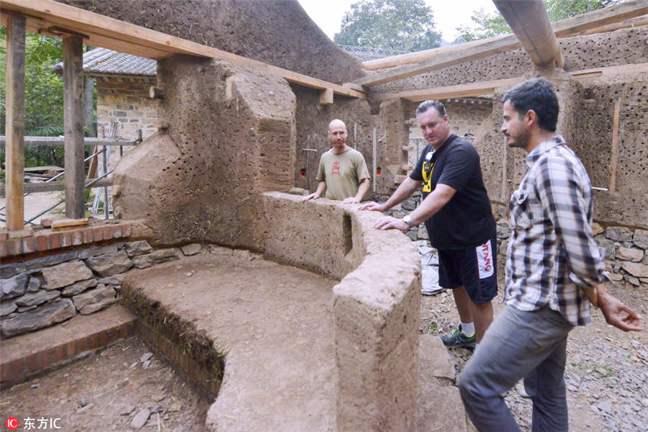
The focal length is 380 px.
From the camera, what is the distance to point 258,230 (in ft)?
12.7

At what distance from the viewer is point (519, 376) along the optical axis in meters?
1.49

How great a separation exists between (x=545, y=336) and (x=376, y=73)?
619 centimetres

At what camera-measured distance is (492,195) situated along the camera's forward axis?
5.57 m

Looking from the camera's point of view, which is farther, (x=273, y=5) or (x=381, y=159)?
(x=381, y=159)

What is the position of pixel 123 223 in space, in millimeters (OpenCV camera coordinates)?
(-1898, 72, 3559)

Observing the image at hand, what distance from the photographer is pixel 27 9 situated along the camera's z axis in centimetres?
271

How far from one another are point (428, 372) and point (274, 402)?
1.02 meters

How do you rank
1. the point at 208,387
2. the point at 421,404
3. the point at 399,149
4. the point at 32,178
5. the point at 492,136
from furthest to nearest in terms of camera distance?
the point at 32,178, the point at 399,149, the point at 492,136, the point at 208,387, the point at 421,404

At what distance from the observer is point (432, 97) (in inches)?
255

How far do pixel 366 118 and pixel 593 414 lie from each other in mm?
5107

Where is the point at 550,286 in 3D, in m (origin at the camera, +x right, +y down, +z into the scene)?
(0.85, 0.27, 1.42)

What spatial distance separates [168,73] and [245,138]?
1.20m

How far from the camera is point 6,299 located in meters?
2.87

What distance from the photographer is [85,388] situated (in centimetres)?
279

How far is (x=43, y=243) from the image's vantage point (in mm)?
3020

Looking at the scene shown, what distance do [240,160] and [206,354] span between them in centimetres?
202

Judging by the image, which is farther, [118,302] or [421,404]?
[118,302]

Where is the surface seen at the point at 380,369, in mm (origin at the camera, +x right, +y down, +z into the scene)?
(194, 526, 1287)

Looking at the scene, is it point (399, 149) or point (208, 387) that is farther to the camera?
point (399, 149)

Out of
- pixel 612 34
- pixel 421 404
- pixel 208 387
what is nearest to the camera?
pixel 421 404

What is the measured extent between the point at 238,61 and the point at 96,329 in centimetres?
296

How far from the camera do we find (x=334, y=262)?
321 centimetres
